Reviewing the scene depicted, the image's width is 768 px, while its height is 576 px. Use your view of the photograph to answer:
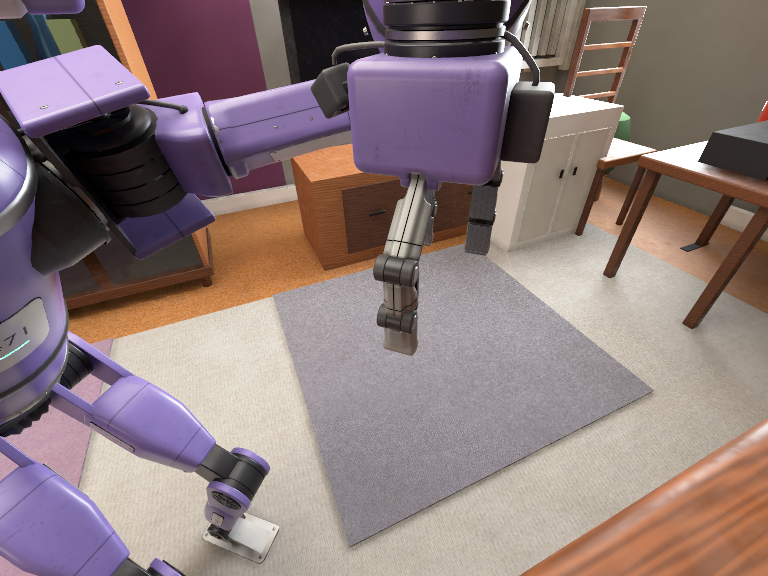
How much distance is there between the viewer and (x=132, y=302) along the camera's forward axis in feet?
6.370

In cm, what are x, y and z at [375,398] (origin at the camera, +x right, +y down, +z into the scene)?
(-3.3, 43.0, 138.5)

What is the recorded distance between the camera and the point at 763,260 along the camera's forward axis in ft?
6.865

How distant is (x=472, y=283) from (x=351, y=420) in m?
1.015

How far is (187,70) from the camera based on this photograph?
7.377ft

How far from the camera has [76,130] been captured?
0.362 meters

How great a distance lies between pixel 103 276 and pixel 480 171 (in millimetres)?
2311

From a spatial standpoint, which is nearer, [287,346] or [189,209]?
[189,209]

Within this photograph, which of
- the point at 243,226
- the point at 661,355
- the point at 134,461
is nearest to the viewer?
the point at 134,461

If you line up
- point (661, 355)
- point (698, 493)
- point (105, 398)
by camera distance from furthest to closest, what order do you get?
point (661, 355) > point (105, 398) > point (698, 493)

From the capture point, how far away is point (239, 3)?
2.172 metres

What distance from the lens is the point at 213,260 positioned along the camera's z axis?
225.5 centimetres

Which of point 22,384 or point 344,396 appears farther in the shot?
point 344,396

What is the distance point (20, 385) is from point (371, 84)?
0.575 metres

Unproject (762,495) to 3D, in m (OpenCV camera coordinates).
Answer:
(0.382, 0.209, 0.359)

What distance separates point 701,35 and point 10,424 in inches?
144.98

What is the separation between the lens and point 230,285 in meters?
2.040

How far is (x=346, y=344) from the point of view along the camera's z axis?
161.5cm

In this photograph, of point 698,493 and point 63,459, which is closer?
point 698,493

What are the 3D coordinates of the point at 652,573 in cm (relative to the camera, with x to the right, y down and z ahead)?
(23.6, 25.0, 31.3)

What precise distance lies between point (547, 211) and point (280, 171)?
1.981m

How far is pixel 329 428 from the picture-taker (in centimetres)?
129.1

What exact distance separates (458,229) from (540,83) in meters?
2.235
